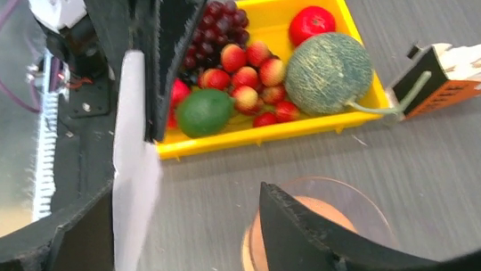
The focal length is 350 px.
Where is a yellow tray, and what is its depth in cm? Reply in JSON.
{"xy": [270, 13], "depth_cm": 59.4}
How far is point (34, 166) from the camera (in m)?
0.547
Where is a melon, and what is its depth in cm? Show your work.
Pixel: (330, 68)
Opposite edges: (305, 41), (348, 104)
Span in the image = √((348 − 305)² + (104 − 41)²) = 76 px
True span ≈ 10.5 cm
Depth = focal length × true span ÷ span in the image = 350 × 10.5 ÷ 76 = 48.4 cm
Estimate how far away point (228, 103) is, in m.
0.467
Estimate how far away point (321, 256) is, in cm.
7.8
